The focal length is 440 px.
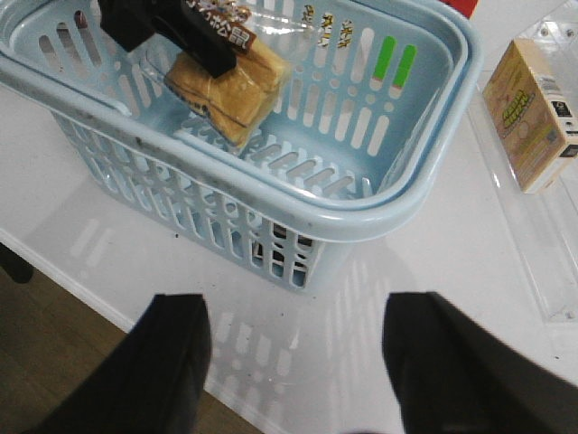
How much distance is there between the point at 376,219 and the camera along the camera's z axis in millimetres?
233

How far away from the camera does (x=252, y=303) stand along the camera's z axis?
393 mm

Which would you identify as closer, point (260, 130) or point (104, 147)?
point (104, 147)

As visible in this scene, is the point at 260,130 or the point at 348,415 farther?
the point at 260,130

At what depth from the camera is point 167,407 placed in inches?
2.85

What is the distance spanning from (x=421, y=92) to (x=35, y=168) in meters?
0.380

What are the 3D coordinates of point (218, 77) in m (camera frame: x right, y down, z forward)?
(-0.056, -0.105, 0.365)

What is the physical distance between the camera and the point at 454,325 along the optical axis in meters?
0.091

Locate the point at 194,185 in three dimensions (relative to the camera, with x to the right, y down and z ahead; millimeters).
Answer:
(-63, -14, 308)

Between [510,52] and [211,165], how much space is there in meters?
0.418

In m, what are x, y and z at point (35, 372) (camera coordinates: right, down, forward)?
(-0.580, 0.385, 1.039)

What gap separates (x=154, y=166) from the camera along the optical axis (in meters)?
0.317

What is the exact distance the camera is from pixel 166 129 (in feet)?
1.620

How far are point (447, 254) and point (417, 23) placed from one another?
0.216m

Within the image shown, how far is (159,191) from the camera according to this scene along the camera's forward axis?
35.3 centimetres

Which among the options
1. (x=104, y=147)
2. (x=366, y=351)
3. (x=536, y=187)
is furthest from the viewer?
(x=536, y=187)

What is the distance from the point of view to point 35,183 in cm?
44.4

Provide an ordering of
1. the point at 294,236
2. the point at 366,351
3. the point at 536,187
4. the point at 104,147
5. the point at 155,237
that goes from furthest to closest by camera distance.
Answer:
the point at 536,187 → the point at 155,237 → the point at 366,351 → the point at 104,147 → the point at 294,236

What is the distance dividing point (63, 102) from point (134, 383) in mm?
232

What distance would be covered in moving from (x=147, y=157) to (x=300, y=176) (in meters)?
0.228

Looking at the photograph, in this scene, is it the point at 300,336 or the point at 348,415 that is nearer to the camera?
the point at 348,415

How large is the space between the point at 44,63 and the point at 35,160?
0.529 feet

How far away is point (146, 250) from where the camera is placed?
0.414 m
